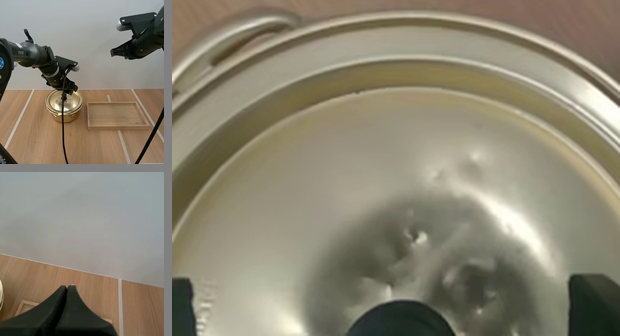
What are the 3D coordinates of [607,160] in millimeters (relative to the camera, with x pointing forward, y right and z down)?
(176, 56, -2)

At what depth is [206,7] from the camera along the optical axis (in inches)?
11.36

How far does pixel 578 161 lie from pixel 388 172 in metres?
0.051

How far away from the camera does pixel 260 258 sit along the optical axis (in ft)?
0.601

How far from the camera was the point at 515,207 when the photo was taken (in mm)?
178

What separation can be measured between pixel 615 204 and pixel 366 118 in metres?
0.070

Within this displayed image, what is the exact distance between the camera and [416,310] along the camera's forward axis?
164mm

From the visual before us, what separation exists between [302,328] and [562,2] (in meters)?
0.164

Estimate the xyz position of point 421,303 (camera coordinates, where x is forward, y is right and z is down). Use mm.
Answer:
(170, 7, 33)

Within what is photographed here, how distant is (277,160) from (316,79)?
0.95 inches

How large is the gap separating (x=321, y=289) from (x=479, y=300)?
0.133 ft

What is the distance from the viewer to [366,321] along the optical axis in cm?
16.6

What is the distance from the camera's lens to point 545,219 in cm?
17.6

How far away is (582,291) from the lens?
0.362 ft

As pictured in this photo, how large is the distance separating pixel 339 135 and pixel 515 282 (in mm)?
61

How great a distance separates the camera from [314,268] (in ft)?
0.592

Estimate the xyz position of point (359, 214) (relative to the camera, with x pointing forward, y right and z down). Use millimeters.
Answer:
(183, -9, 12)

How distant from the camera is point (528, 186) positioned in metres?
0.179
